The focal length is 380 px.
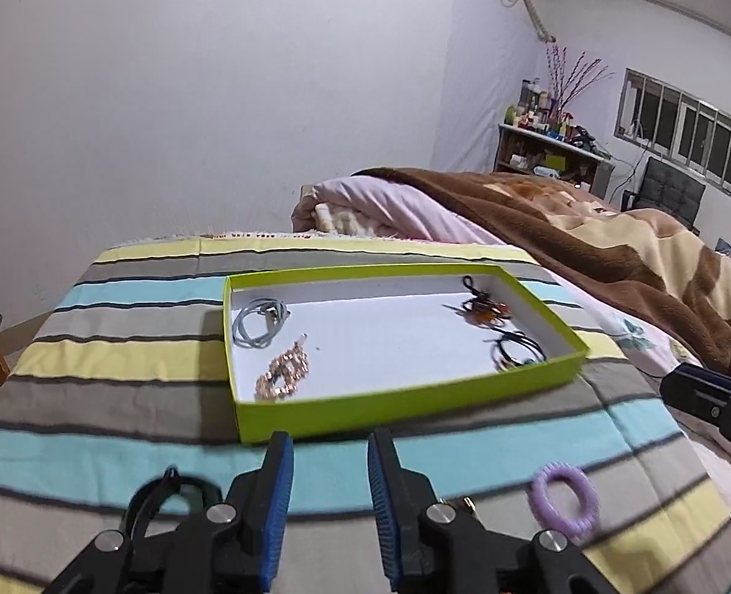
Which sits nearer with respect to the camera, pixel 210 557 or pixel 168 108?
pixel 210 557

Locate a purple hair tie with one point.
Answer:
[560,499]

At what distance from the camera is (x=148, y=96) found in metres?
0.911

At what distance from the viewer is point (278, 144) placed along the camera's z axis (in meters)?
1.318

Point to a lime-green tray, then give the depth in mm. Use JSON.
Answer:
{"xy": [396, 398], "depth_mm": 213}

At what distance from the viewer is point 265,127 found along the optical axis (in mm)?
1246

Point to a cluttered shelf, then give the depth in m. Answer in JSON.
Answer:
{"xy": [548, 151], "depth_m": 2.222}

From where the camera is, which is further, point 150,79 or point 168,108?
point 168,108

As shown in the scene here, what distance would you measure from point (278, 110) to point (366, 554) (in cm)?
140.3

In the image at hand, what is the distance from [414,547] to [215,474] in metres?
0.151

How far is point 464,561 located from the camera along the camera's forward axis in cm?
5.8

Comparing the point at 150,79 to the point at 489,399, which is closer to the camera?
the point at 489,399

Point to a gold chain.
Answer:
(283, 377)

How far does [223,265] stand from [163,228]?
967 millimetres

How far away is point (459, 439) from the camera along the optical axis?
0.225 metres

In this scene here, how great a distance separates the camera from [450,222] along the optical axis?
0.646m

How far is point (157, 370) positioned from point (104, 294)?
14.4 cm

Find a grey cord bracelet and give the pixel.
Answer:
(258, 322)

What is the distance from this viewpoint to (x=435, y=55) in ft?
5.229

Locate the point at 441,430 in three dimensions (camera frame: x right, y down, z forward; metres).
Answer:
(0.050, 0.085, 0.230)

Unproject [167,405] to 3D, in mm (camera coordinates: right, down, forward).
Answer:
(-128, 68, 212)

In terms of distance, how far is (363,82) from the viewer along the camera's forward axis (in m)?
1.422
